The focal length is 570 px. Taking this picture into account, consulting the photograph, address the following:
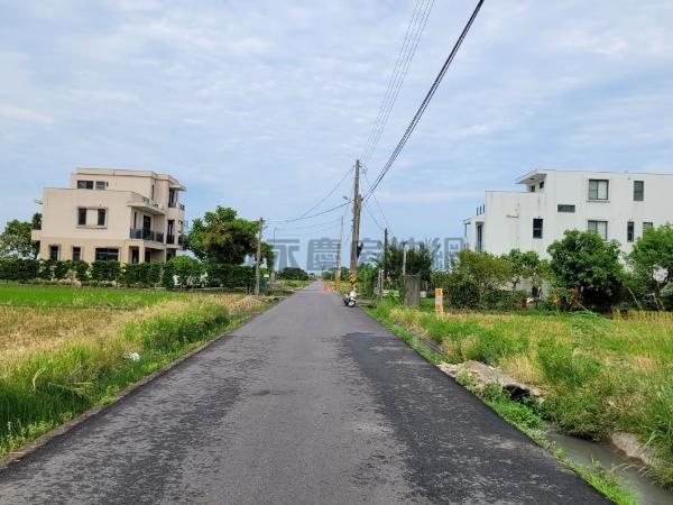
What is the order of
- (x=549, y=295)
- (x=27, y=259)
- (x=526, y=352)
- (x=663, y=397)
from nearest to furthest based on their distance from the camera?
(x=663, y=397)
(x=526, y=352)
(x=549, y=295)
(x=27, y=259)

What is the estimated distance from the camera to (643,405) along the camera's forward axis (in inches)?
239

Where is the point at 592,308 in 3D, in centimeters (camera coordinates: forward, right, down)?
(3094, 1387, 300)

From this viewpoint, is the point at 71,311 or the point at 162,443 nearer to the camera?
the point at 162,443

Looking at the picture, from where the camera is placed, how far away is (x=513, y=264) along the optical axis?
121ft

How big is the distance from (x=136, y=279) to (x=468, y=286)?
24.8 metres

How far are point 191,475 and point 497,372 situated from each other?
6.08 meters

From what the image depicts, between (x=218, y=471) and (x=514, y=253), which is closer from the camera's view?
(x=218, y=471)

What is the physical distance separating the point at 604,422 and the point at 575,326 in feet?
7.19

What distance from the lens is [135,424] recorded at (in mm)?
6461

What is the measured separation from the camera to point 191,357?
38.1 ft

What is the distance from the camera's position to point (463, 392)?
344 inches

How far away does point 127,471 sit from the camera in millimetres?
4895

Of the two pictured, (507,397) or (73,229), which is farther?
(73,229)

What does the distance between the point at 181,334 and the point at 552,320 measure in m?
15.6

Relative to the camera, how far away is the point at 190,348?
1298 centimetres

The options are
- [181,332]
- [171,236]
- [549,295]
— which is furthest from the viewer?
[171,236]

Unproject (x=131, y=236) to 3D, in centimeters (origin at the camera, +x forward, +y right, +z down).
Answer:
(4741, -1697, -135)

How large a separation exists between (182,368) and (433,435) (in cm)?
554

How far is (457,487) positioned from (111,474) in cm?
290

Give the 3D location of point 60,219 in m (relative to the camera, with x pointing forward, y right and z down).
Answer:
(46.22, -22.35, -2.67)

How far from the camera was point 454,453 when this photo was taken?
563 centimetres

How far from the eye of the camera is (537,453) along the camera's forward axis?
5.75m
